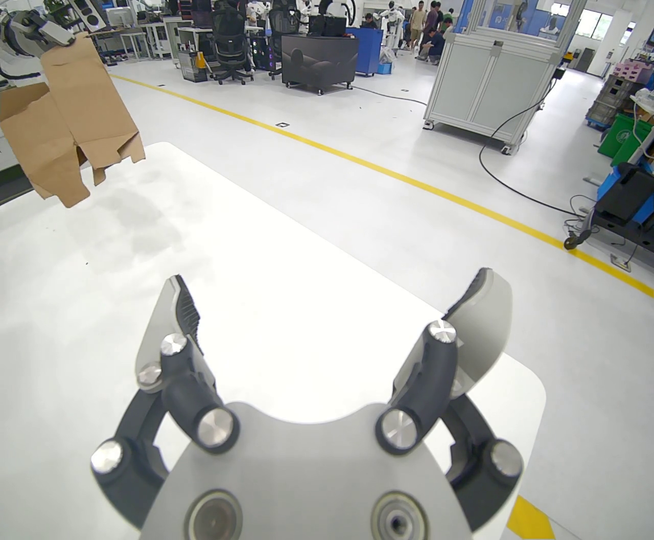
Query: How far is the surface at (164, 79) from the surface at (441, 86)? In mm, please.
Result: 3299 mm
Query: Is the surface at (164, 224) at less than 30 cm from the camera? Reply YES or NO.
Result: NO
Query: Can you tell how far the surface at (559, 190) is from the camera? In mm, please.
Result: 1994 mm
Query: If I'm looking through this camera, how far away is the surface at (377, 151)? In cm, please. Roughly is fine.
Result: 219 cm
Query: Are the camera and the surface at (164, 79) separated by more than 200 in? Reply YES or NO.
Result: NO
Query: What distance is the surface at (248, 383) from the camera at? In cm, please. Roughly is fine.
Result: 28 cm
